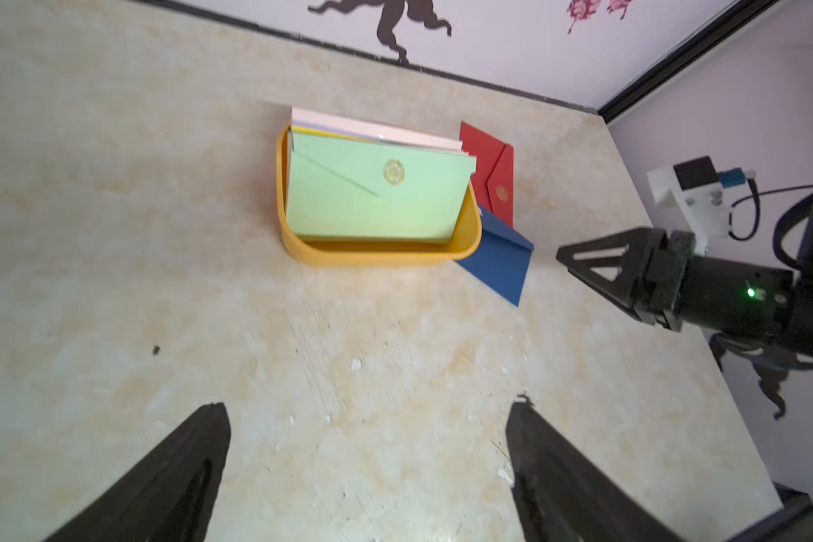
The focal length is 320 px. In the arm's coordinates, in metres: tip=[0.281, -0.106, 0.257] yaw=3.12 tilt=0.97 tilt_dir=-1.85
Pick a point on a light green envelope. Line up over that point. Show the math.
Light green envelope: at (364, 188)
Where the gripper would land: (270, 414)
Offset right in the picture ≈ 0.071 m
Offset up in the picture ≈ 0.209 m
Picture right, in the arm's axes = (cos(yaw), sin(yaw)) = (cos(3.12), sin(3.12)) = (-1.000, 0.022)
Picture up, in the arm's axes = (-sin(yaw), cos(yaw)) = (-0.022, -1.000)
Move = offset right × picture right + offset up × picture up = 0.071 × (-1.000, 0.022) + 0.209 × (-0.022, -1.000) = (-0.076, -0.207) m
Target = tip + move = (0.281, -0.106) + (-0.076, -0.207) = (0.205, -0.313) m
Length of the move = √((-0.076)² + (-0.207)²) = 0.221 m
Lined up to begin with (within 0.02 m)? 0.221 ≥ 0.02, so no
